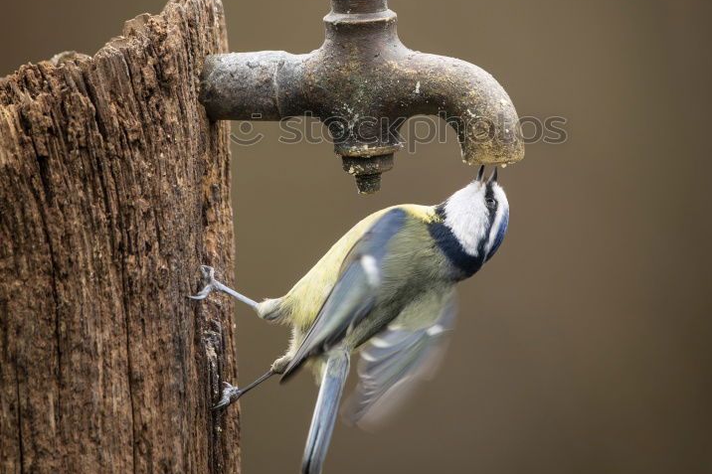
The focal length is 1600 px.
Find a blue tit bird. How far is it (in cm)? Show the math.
Pixel: (379, 304)
Edges: (224, 405), (495, 170)
Span in pixels = sqrt((495 - 224)**2 + (405 - 170)**2) = 359 px
Real span ~ 12.1 cm
Distance = focal length * real span / span in pixels = 1600 * 12.1 / 359 = 53.9 cm
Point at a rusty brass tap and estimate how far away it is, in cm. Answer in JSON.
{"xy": [364, 50], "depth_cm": 46.6}
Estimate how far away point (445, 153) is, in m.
0.688
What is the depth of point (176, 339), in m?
0.448
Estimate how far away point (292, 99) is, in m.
0.473
